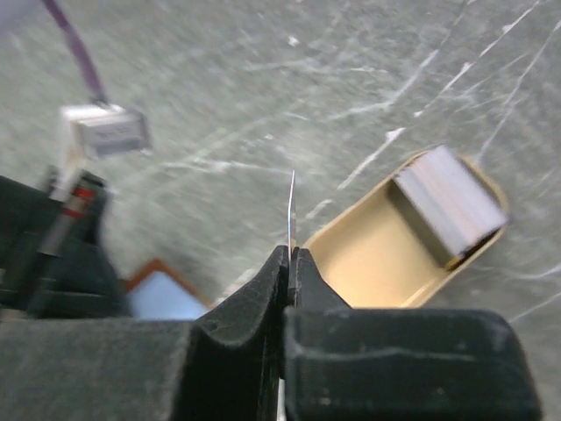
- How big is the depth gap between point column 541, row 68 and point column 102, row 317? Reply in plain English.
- From the viewpoint, point column 541, row 68 is farther than point column 102, row 317 by approximately 90mm.
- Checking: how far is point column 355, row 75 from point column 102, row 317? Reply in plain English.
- Taking depth into account, point column 355, row 75 and point column 102, row 317 are 353mm apart.
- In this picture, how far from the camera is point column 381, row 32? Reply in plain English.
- From where the picture was taken, point column 381, row 32 is about 449mm away.
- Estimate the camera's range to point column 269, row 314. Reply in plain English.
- The camera is separated from point column 269, row 314 by 83mm.
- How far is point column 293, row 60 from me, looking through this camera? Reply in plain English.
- Relative to the camera, point column 293, row 60 sits at a depth of 457mm.
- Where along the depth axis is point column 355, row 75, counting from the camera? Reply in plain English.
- The camera sees point column 355, row 75 at a depth of 435mm.
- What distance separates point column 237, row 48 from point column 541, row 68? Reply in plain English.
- The segment joining point column 237, row 48 and point column 541, row 68 has a length of 354mm.
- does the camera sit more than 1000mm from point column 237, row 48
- nope
